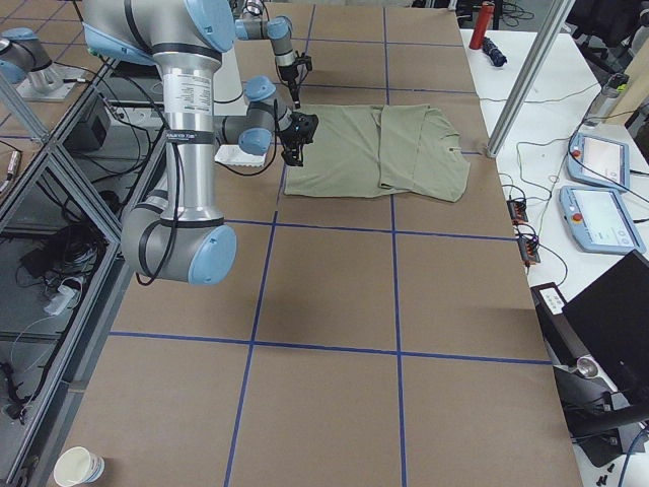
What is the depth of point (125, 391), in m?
0.950
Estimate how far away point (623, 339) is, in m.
0.857
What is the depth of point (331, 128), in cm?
153.4
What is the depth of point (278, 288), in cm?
111.7
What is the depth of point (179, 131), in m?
0.645
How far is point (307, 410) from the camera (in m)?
0.925
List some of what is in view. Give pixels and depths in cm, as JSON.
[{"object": "black laptop", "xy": [610, 316], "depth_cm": 87.2}, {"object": "dark blue folded umbrella", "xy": [491, 50], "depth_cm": 201.9}, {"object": "red water bottle", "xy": [483, 24], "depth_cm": 197.2}, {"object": "grey water bottle", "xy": [615, 87], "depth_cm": 157.2}]
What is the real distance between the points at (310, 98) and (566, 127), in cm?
116.8
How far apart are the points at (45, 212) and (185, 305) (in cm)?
168.5
